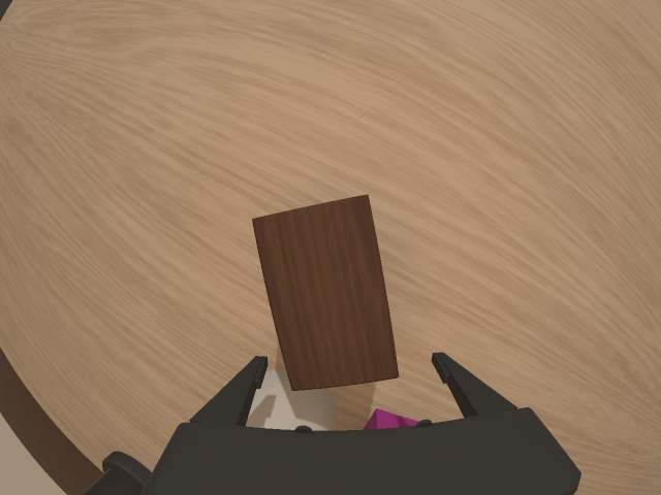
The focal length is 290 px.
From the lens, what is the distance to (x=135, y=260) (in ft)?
0.62

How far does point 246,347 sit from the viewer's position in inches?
7.26

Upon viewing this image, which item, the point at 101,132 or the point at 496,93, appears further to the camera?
the point at 101,132

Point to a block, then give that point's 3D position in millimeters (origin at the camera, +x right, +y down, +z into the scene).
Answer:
[327, 294], at (-1, 17, 107)

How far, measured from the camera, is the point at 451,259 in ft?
0.55

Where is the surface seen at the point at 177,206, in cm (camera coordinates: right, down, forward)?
(-10.6, -2.8, 18.3)

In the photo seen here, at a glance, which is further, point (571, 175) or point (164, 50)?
point (164, 50)

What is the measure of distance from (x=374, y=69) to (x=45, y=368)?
472mm

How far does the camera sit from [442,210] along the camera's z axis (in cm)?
16.5

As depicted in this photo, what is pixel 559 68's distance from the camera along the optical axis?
0.477ft

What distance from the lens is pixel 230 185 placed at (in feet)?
0.58

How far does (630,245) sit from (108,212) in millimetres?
423

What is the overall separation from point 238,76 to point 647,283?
0.37 meters

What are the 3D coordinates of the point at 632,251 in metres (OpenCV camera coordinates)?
(0.243, 0.003, 0.147)

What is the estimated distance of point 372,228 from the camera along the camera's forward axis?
10.4 cm

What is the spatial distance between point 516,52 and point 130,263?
1.082 feet

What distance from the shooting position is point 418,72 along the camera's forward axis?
6.29 inches

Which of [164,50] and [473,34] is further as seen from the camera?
[164,50]
